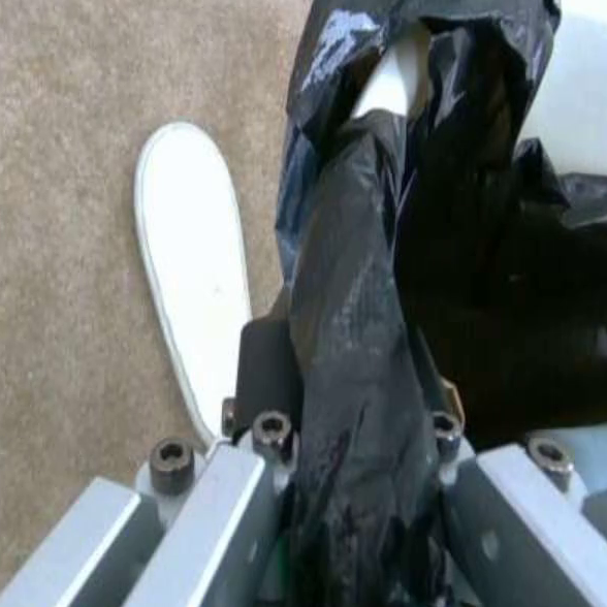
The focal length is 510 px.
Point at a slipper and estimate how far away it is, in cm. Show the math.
Position in the image: (194, 263)
Edges: (150, 290), (246, 275)
Apparent size = √((246 − 150)² + (290 − 275)²) = 97 px
True size ≈ 9.6 cm
Distance = focal length × true size ÷ apparent size = 510 × 9.6 ÷ 97 = 50.5 cm
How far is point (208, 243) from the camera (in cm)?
49.8
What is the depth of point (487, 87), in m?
0.13
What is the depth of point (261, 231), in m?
0.57
